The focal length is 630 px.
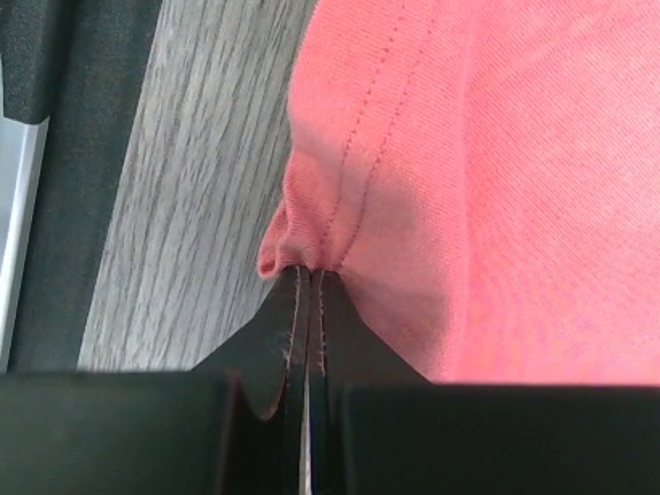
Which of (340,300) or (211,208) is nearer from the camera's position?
(340,300)

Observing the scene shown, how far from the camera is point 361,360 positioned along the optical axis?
0.092m

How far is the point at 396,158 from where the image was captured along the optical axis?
0.433 feet

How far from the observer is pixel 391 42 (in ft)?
0.410

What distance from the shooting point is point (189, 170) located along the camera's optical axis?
139mm

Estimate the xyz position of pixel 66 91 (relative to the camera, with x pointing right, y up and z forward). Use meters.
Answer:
(-0.056, 0.033, 0.131)

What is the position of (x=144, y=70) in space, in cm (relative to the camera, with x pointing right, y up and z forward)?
(-3.9, 3.7, 12.9)

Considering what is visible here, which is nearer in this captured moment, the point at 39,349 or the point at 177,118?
the point at 177,118

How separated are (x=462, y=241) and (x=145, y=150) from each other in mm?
73

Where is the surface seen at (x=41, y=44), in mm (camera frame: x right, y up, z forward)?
(-58, 40, 122)

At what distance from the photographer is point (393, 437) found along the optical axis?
1.34 inches

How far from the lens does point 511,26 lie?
0.127 metres

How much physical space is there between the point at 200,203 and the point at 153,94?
0.088 feet

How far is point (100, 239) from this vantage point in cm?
14.7

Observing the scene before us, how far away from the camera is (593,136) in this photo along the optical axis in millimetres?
137

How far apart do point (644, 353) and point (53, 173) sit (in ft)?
0.495

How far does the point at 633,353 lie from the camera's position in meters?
0.163

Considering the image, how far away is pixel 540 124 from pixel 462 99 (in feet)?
0.060

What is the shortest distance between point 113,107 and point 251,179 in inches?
1.32

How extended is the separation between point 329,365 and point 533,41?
8.3 cm

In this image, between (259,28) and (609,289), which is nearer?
(259,28)
